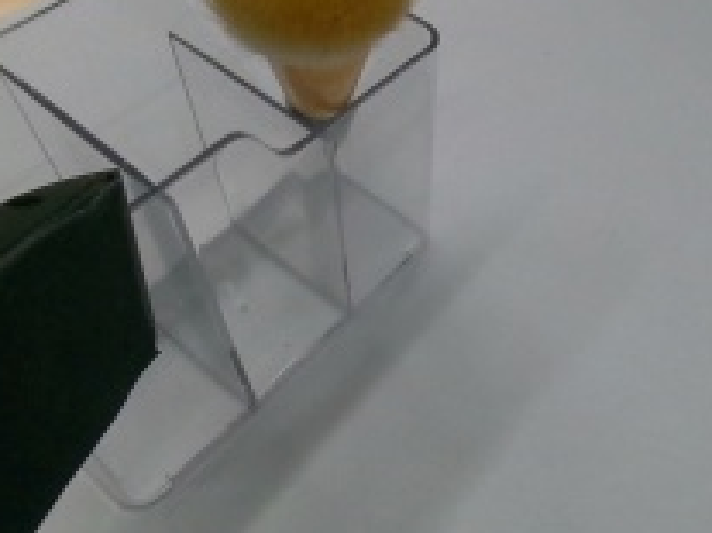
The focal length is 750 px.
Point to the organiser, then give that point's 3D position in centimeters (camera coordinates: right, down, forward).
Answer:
[173, 273], at (-3.7, 0.1, 16.4)

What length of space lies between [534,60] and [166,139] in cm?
16.7

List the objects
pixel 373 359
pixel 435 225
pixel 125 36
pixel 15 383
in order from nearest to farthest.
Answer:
pixel 15 383, pixel 125 36, pixel 373 359, pixel 435 225

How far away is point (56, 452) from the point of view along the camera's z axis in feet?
0.251

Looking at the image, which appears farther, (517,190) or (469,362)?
(517,190)

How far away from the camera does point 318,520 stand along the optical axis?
208 millimetres

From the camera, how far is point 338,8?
107 millimetres

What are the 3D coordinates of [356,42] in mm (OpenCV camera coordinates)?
(0, -33, 111)

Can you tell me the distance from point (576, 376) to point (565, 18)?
18.1cm

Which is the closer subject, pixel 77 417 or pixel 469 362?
pixel 77 417

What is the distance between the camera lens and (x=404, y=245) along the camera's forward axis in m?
0.247

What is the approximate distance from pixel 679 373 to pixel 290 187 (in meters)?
0.136

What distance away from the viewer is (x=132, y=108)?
0.207 meters

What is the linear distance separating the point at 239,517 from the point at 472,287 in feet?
0.333

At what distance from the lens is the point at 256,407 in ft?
0.746

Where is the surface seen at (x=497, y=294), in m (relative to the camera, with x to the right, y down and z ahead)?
(0.048, 0.009, 0.246)

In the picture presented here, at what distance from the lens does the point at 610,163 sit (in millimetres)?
276

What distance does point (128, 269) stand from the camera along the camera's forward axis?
0.290 ft
